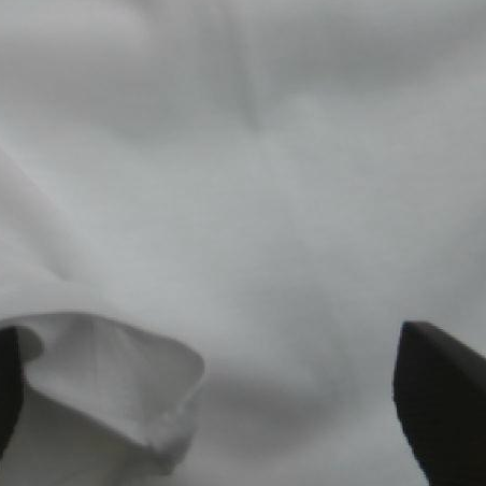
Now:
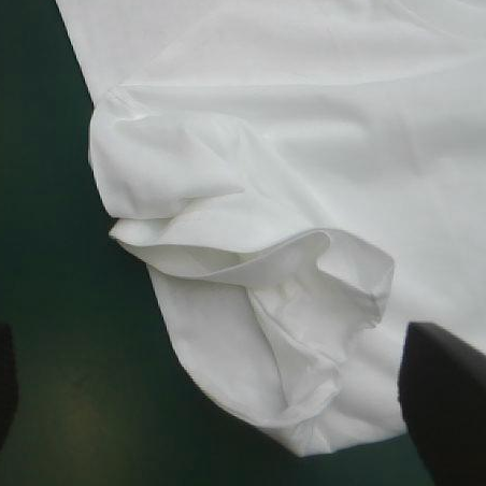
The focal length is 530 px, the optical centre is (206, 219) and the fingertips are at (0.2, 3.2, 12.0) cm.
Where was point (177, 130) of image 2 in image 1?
out of view
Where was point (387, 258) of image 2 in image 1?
[191, 359]
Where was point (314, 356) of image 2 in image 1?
out of view
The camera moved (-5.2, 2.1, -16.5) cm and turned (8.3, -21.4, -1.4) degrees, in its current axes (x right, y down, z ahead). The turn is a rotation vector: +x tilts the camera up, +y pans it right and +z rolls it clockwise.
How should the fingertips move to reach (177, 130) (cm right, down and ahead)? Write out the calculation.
Same point in image 1: out of view, so can't triangulate
Depth by eye ≈ 29.1 cm
Right of the camera = (x - centre x) · depth / focal length = (177 - 206) · 29.1 / 530 = -1.6 cm
Down from the camera = (y - centre y) · depth / focal length = (130 - 219) · 29.1 / 530 = -4.9 cm
From the fingertips = (right, down, depth) - fingertips = (-1.6, -4.9, 29.1) - (0.2, 3.2, 12.0) = (-1.8, -8.1, 17.1) cm
Would the fingertips close on that exact spot? no
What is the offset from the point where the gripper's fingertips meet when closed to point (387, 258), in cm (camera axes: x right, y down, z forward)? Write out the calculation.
Same point in image 1: (191, 359)
Lens distortion: small
Corrected for the turn = (191, 359) rotated by (-8.3, 21.4, 1.4) degrees = (397, 460)
Parallax in y = 460 - 258 = 202 px
Pixels from centre = 460 - 219 = 241 px
Depth = (focal length · move down - pixels from centre · move ahead) / parallax = (530 · 2.1 - 241 · (-16.5)) / 202 = (1113 - (-3976.5)) / 202 = 5089.5 / 202 = 25.2 cm
Right of the camera = (x - centre x) · depth / focal length = (387 - 206) · 25.2 / 530 = 8.6 cm
Down from the camera = (y - centre y) · depth / focal length = (258 - 219) · 25.2 / 530 = 1.9 cm
From the fingertips = (right, down, depth) - fingertips = (8.6, 1.9, 25.2) - (0.2, 3.2, 12.0) = (8.4, -1.3, 13.2) cm
Would the fingertips close on that exact spot? no
